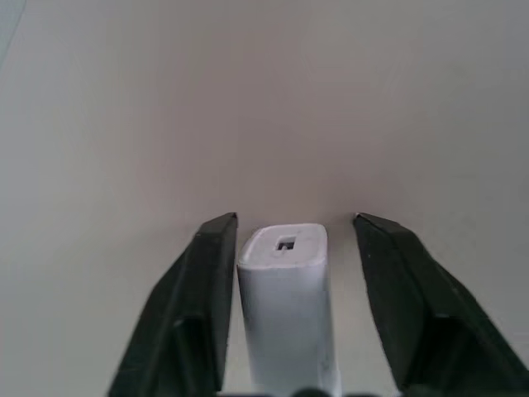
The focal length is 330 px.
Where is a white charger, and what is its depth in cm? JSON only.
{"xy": [283, 281], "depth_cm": 8.4}
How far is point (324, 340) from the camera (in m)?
0.085
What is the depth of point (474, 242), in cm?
10.7
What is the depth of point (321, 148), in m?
0.110
